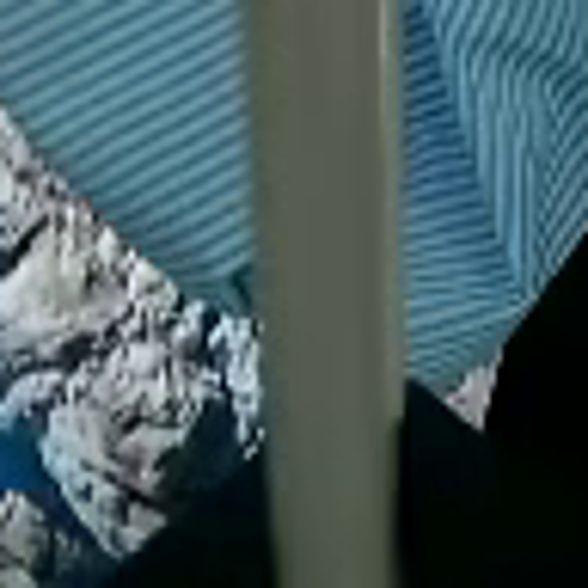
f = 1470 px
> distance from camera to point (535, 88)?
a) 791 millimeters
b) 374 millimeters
b
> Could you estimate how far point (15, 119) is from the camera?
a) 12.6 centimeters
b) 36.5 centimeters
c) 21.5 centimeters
b
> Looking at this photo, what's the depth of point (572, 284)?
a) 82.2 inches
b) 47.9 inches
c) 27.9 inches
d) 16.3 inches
d
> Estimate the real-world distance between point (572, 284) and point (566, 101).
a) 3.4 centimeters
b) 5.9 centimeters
b
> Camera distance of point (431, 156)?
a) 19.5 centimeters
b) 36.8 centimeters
b
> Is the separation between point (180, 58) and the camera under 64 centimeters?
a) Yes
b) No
a
